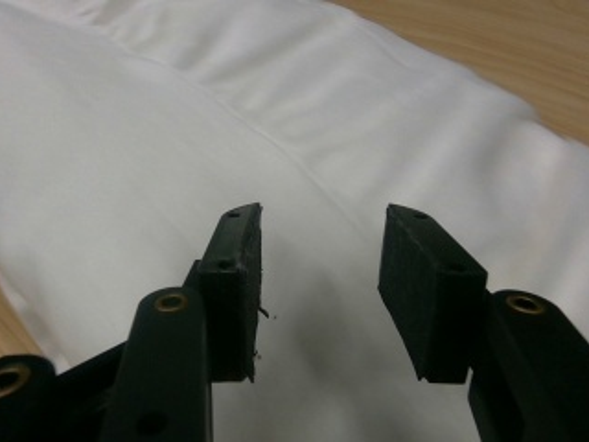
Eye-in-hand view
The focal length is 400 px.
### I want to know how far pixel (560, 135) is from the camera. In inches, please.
9.3 in

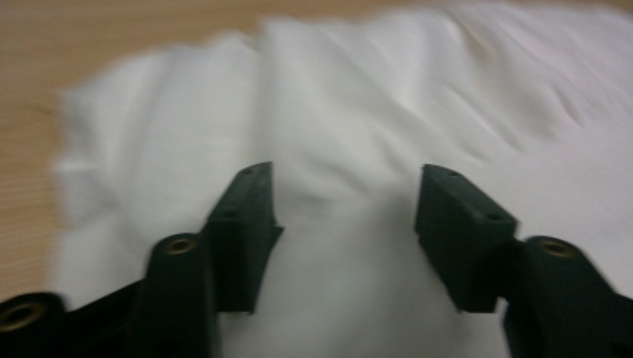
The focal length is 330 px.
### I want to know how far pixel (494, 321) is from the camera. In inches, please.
4.7 in

